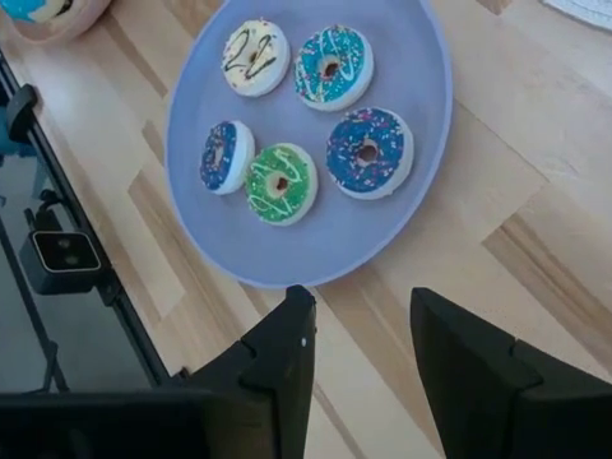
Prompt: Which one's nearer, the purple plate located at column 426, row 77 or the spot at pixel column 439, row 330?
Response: The spot at pixel column 439, row 330.

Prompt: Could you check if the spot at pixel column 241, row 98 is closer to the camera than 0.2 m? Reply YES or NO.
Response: NO.

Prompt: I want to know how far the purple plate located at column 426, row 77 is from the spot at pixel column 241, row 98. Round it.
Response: 0.13 m.

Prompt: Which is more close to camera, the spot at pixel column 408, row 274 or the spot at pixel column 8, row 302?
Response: The spot at pixel column 408, row 274.

